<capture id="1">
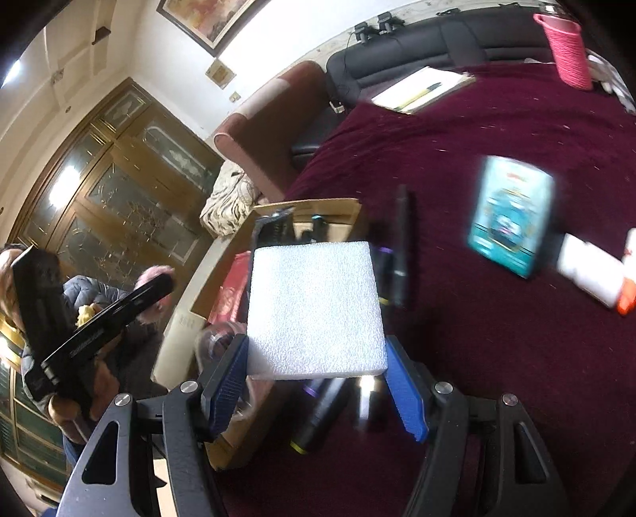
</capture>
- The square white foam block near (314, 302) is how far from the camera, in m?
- Approx. 0.124 metres.
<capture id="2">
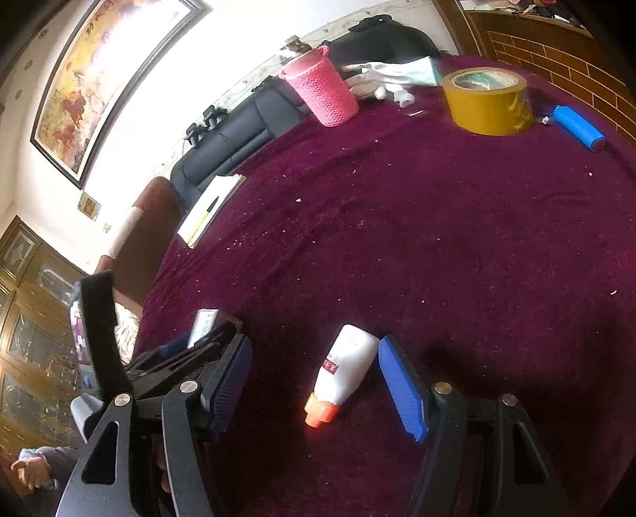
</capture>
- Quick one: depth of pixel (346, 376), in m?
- Approx. 0.135 metres.
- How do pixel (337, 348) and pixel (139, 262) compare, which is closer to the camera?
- Pixel (337, 348).
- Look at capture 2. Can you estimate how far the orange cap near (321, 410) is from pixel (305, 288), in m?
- Approx. 0.112 metres.
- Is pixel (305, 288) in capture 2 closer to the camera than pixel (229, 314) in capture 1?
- Yes.
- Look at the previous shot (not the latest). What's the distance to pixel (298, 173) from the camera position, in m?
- Approx. 1.393 metres.
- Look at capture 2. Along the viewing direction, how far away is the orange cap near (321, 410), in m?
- Approx. 0.135 metres.
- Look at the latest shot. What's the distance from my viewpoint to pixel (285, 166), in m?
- Approx. 0.397 metres.
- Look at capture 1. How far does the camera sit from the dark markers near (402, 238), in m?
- Approx. 0.215 metres.
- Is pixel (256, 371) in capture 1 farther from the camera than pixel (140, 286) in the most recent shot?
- No.
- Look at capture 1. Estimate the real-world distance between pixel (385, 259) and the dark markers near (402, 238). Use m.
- Approx. 0.026 metres.
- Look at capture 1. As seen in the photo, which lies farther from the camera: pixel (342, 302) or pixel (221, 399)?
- Pixel (342, 302).
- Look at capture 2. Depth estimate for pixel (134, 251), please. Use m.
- Approx. 1.182 metres.
